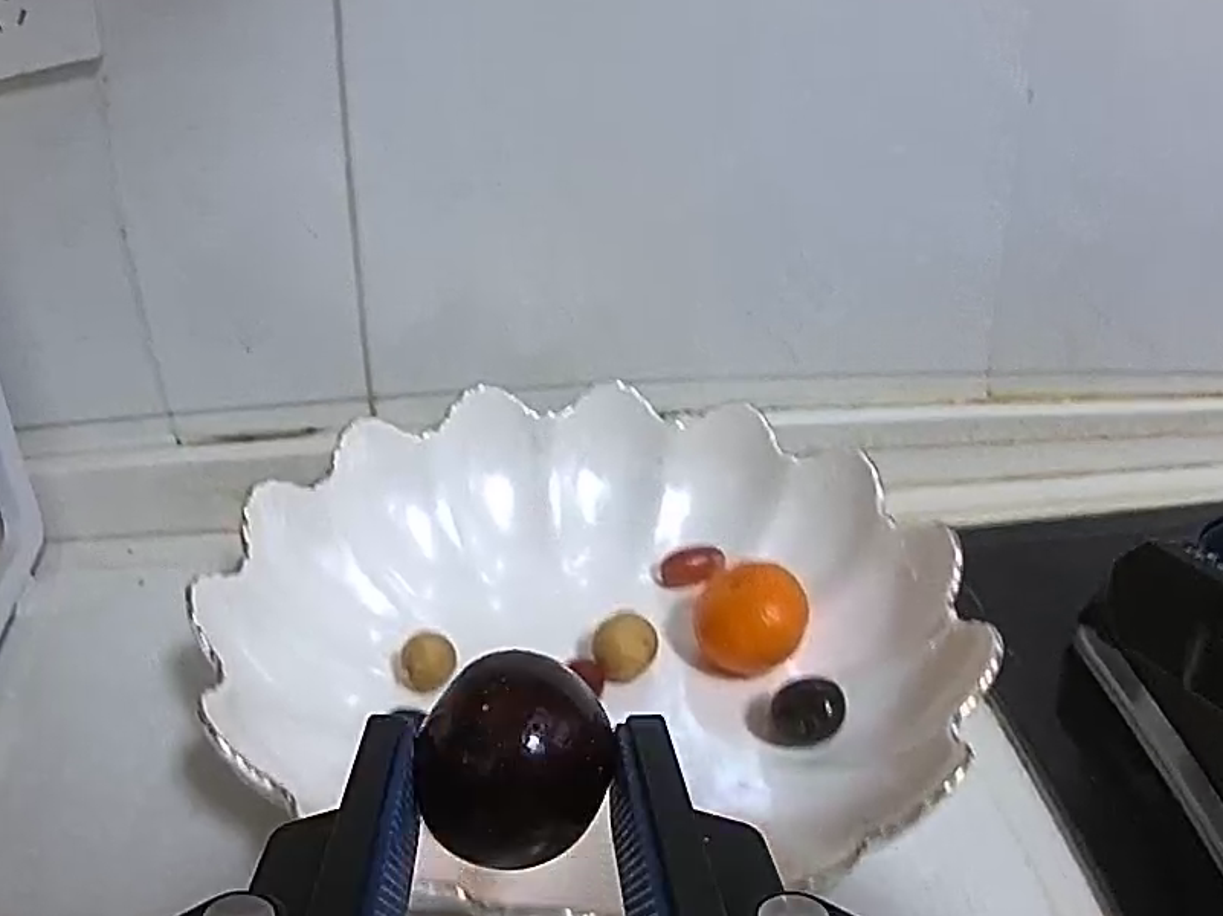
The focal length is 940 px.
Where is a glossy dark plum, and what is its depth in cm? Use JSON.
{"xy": [519, 744], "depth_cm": 11.1}
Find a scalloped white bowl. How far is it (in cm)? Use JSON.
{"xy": [510, 522], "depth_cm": 42.9}
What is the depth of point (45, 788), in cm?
33.0
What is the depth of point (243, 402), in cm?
45.7
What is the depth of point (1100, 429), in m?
0.489
